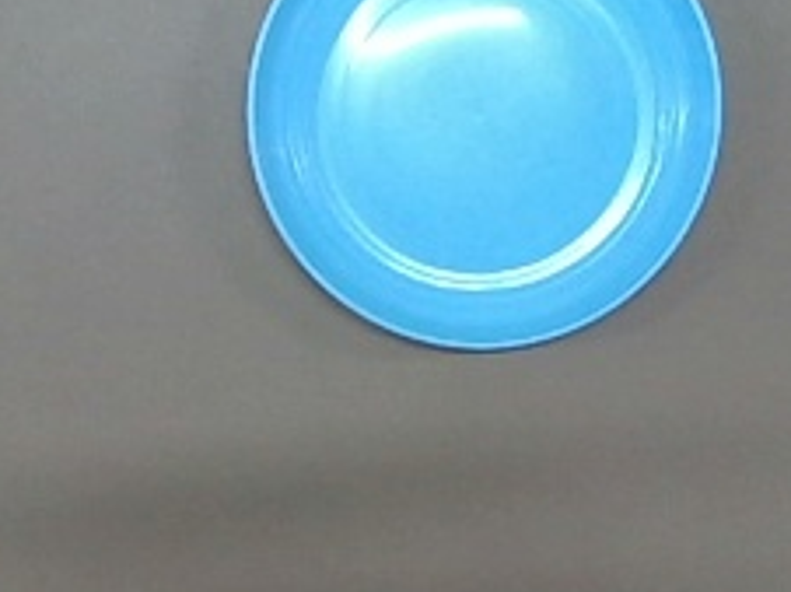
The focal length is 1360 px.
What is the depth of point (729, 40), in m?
0.58
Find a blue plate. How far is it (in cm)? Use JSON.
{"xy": [484, 85], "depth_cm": 57.6}
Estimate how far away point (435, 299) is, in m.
0.58
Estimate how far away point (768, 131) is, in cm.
59.1
